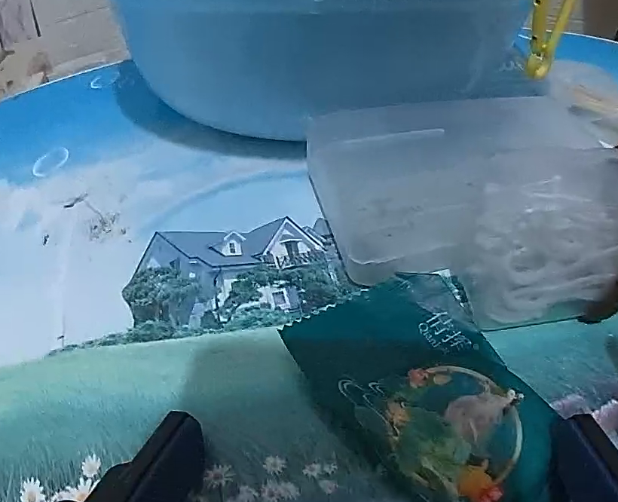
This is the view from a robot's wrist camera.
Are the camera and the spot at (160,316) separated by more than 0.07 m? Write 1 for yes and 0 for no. 1
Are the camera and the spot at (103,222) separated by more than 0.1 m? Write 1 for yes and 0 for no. 1
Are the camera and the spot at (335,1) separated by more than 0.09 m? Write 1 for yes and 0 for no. 1
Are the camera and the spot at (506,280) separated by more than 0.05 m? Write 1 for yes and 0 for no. 1
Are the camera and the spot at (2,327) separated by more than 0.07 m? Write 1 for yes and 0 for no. 1
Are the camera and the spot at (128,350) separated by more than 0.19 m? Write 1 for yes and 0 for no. 0
